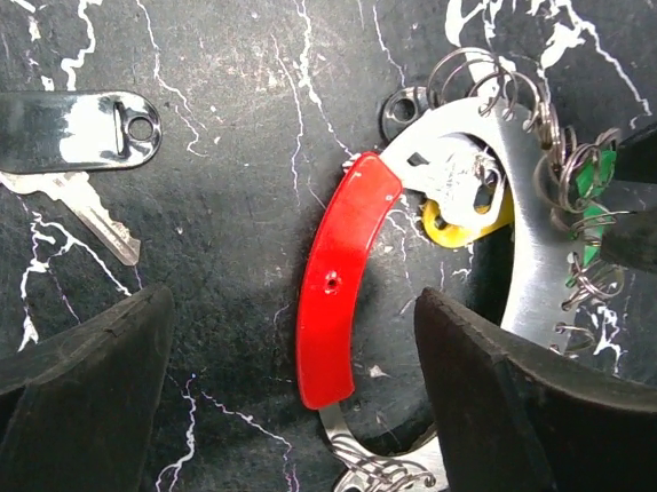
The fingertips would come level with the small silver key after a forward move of 18 millimetres.
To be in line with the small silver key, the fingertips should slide 63 millimetres to the left.
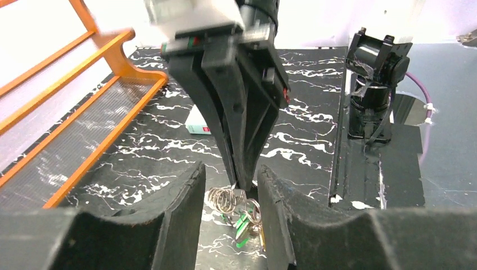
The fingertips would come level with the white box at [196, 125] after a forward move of 260 millimetres.
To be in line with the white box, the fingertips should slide 76 millimetres to the left.
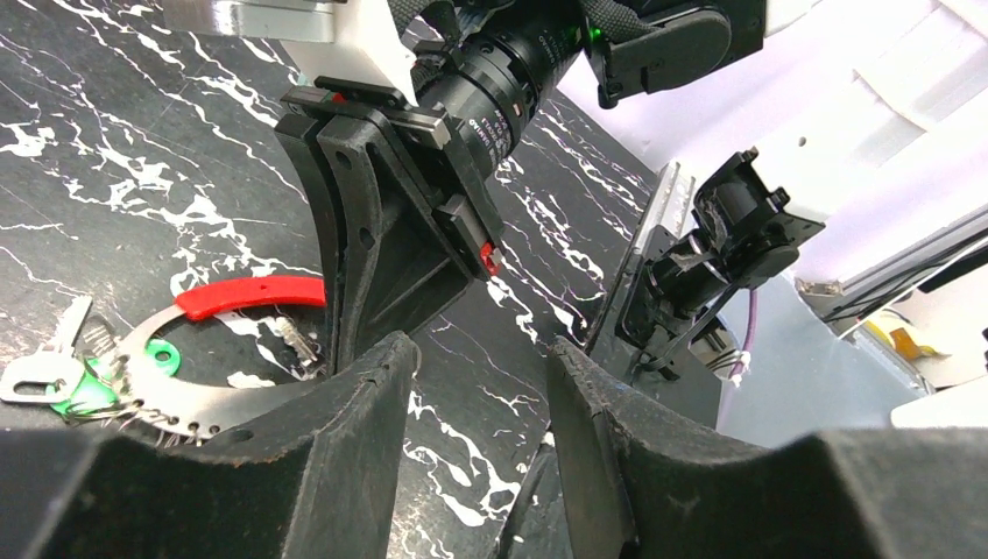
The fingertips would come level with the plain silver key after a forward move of 22 millimetres.
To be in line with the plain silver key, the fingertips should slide 177 millimetres to the left.
